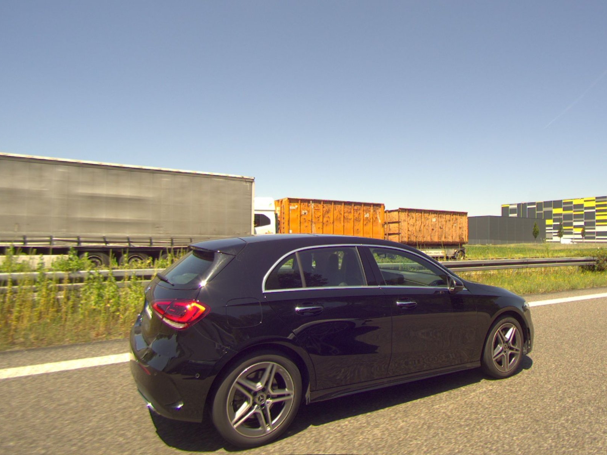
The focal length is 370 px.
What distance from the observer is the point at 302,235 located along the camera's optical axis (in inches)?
886

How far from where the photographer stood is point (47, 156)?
1314 centimetres

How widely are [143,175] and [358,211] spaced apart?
1328 centimetres

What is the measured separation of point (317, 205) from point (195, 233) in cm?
898

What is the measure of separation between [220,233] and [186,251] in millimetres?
1521

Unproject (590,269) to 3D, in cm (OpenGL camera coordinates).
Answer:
(1112, -156, -1377)

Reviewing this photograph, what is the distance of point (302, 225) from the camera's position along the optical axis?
22.6 m

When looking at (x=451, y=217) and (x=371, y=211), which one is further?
(x=451, y=217)

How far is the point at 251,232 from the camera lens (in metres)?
16.2

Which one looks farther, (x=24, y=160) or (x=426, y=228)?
(x=426, y=228)

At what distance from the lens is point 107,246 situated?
14.1 m

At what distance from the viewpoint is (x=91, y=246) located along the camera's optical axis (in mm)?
13825

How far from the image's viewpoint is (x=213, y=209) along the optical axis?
1553 centimetres

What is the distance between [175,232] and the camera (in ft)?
48.7

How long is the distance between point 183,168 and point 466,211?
22.2m

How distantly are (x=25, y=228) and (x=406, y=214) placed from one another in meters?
21.4

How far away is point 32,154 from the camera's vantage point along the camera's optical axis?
12945mm

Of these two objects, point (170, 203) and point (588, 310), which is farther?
point (170, 203)

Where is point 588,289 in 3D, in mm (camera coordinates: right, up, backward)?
(7884, -1637, -9836)

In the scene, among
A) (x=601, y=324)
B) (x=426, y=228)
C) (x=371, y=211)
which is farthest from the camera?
(x=426, y=228)

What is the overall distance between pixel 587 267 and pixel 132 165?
18.0 m

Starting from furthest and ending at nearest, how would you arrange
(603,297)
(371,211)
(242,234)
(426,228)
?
(426,228) > (371,211) > (242,234) > (603,297)

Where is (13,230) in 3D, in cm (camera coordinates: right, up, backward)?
(-927, -9, -1260)
